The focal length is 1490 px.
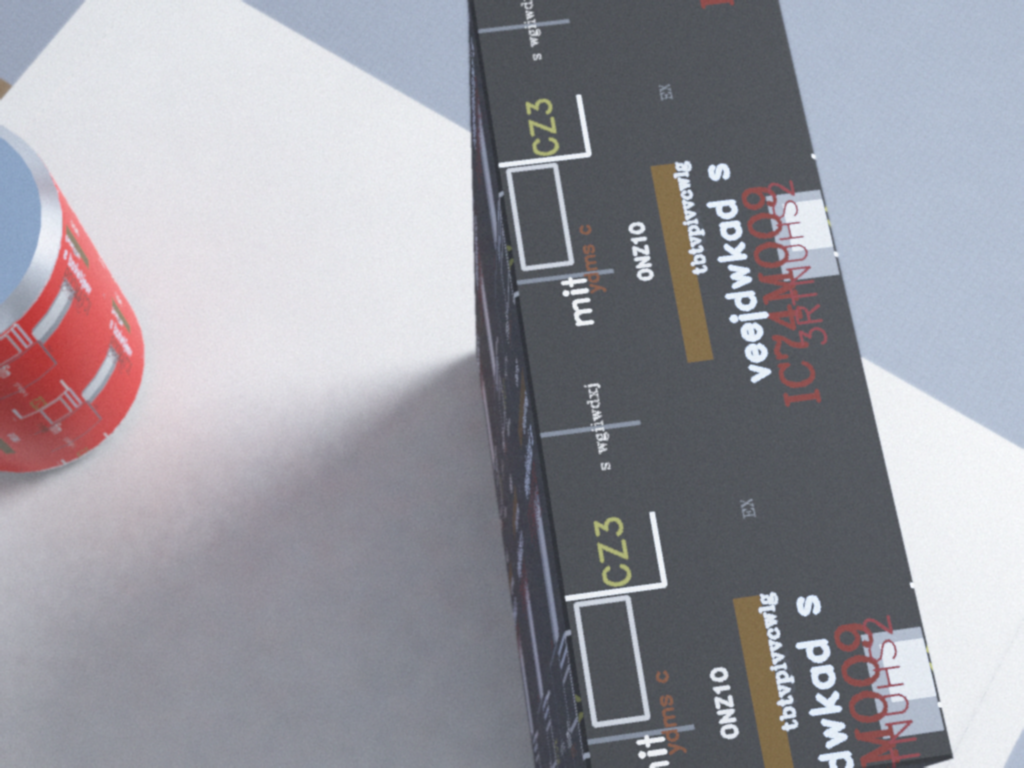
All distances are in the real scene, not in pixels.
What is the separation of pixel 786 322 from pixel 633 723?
0.258ft

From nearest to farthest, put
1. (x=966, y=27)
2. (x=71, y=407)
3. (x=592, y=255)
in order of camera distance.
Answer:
(x=592, y=255), (x=71, y=407), (x=966, y=27)

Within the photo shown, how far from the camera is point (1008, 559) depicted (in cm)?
47.8

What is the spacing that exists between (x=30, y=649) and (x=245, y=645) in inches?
2.62

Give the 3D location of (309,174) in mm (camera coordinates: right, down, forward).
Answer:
(-70, -73, 519)

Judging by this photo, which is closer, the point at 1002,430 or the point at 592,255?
the point at 592,255

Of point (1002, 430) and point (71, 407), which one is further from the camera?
point (1002, 430)

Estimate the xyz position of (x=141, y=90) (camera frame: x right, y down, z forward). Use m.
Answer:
(-0.131, -0.104, 0.528)

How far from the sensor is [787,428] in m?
0.27

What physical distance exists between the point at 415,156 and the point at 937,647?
9.41 inches

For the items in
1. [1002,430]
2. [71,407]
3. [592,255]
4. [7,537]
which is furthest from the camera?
[1002,430]

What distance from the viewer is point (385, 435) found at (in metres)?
0.49

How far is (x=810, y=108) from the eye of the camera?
1.86 m

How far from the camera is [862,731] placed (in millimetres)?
251

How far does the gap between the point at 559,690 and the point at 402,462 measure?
0.20 m

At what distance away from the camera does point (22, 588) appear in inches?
18.50

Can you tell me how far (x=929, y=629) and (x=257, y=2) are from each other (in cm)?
160.0

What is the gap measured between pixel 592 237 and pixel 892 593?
8.4 cm

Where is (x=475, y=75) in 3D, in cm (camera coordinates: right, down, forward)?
(-0.8, -6.4, 30.9)

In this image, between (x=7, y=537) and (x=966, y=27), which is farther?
(x=966, y=27)

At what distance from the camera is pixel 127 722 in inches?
17.99

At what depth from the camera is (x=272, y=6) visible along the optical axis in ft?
6.22

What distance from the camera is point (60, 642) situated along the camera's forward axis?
0.47 m
